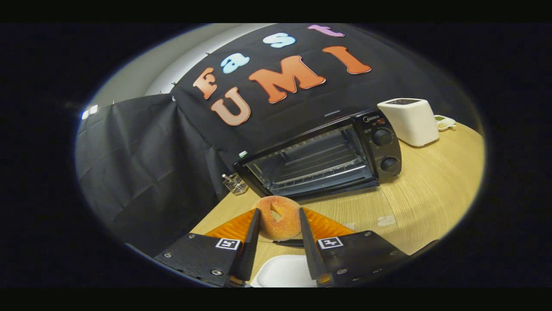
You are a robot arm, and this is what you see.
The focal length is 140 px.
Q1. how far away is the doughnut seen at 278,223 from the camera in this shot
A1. 129 millimeters

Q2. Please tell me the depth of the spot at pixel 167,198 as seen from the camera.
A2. 657 millimeters

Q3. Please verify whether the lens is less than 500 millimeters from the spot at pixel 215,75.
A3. no

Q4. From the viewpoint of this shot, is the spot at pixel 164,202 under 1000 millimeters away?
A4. yes

